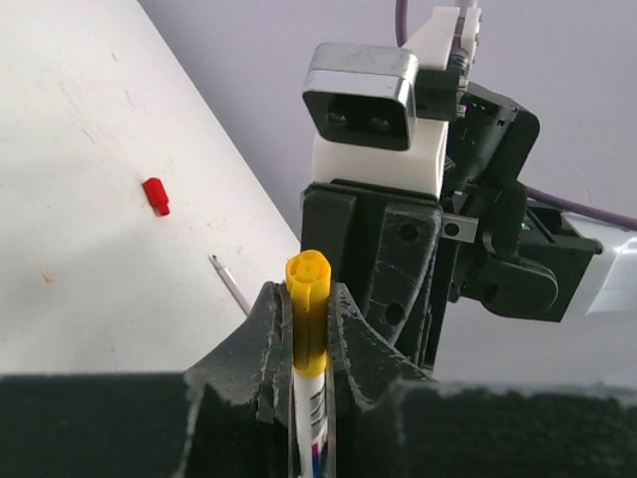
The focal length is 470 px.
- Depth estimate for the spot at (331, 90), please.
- About 17.2 cm
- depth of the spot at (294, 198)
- About 70.4 cm
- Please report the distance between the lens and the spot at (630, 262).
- About 28.7 cm
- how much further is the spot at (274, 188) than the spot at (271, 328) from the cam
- About 60.1 cm
